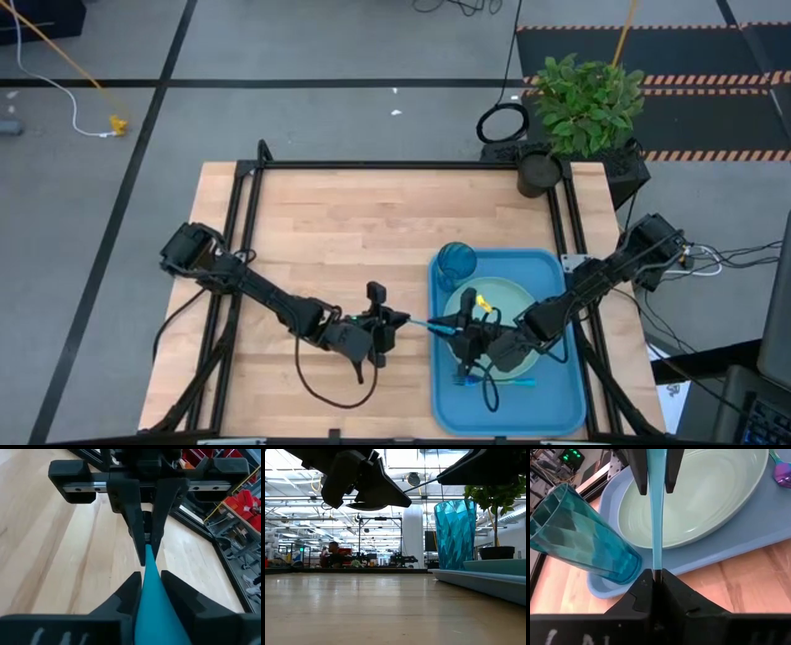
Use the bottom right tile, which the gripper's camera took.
What's the left/right, up/down, in/out move that gets the jaws onto the fork located at (786, 473)?
right 16.6 cm, then up 6.8 cm, then forward 13.0 cm
